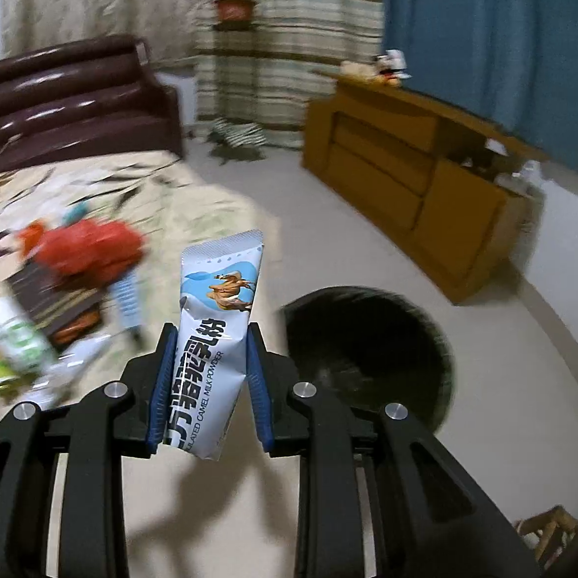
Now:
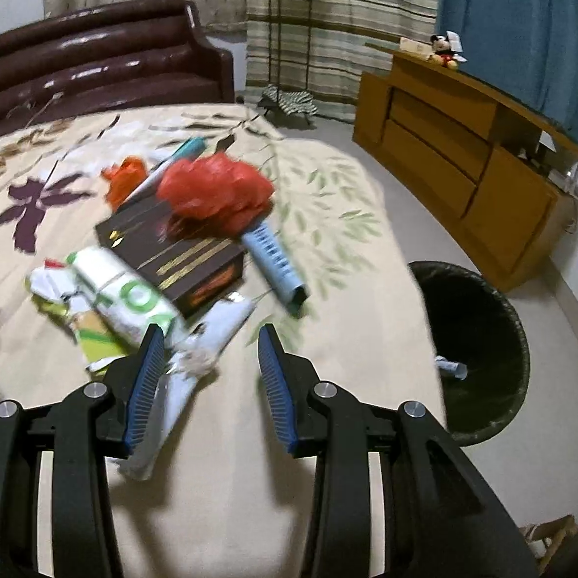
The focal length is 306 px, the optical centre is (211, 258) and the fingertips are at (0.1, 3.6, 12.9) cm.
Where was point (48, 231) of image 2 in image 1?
out of view
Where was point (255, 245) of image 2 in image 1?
[115, 292]
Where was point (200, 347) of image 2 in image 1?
[62, 372]
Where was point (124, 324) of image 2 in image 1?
[7, 355]
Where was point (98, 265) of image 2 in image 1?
[0, 312]
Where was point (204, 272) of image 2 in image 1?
[70, 316]
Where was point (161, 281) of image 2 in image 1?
[39, 323]
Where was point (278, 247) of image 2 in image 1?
[135, 293]
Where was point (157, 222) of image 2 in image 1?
[45, 277]
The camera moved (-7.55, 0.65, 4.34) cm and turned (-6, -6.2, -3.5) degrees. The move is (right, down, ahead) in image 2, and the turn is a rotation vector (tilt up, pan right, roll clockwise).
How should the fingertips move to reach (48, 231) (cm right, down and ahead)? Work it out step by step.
Same point in image 1: out of view, so can't triangulate
Estimated depth ≈ 22.7 cm
Right of the camera ≈ -13.6 cm
Down from the camera ≈ -2.2 cm
From the fingertips = (right, down, depth) − fingertips = (-13.6, -2.2, 22.7) − (0.1, 3.6, 12.9) = (-13.7, -5.8, 9.8) cm
Between the fingers? no
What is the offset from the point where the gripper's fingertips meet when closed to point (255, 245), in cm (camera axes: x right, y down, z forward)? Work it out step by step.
Same point in image 1: (115, 292)
Lens distortion: small
With the camera's turn undone = (115, 292) rotated by (6, 6.2, 3.5) degrees = (150, 255)
Shift in x = 150 − 255 = -105 px
Pixels from centre = 150 − 211 = -61 px
Depth = (focal length × move right − pixels from centre × move ahead) / shift = (306 × (-7.55) − (-61) × 4.34) / (-105) = (-2310.3 − (-264.74)) / (-105) = -2045.56 / (-105) = 19.5 cm
Right of the camera = (x − centre x) × depth / focal length = (255 − 211) × 19.5 / 306 = 2.8 cm
Down from the camera = (y − centre y) × depth / focal length = (245 − 258) × 19.5 / 306 = -0.8 cm
From the fingertips = (right, down, depth) − fingertips = (2.8, -0.8, 19.5) − (0.1, 3.6, 12.9) = (2.7, -4.4, 6.6) cm
Between the fingers? no
